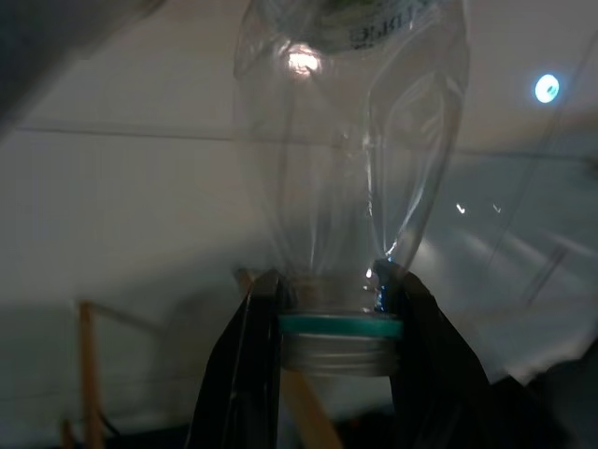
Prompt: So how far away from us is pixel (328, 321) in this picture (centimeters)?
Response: 8.3 centimeters

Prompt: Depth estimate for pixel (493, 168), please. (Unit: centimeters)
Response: 89.8 centimeters

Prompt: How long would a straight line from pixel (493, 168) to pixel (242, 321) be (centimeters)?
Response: 95.1 centimeters

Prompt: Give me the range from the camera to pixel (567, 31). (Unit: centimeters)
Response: 81.8 centimeters

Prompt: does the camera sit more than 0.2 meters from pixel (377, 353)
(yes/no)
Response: No

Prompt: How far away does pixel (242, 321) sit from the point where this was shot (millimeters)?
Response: 85 millimeters

